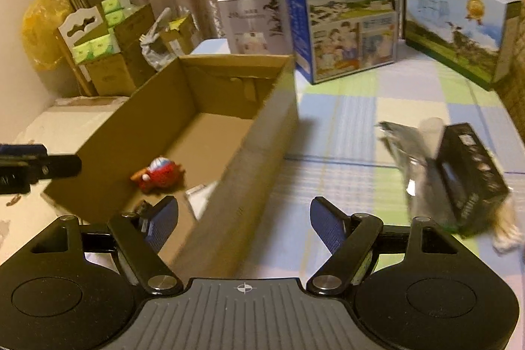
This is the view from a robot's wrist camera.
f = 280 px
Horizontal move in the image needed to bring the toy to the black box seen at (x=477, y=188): right.
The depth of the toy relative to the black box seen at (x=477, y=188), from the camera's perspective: farther.
